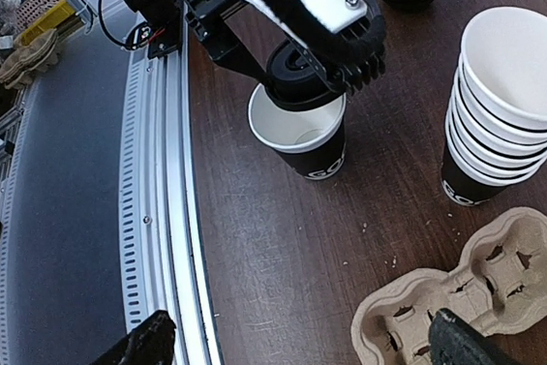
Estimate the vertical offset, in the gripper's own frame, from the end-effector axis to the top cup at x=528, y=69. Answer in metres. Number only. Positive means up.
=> 0.073
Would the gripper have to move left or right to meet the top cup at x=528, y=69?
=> right
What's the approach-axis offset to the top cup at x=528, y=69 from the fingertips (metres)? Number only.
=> 0.103
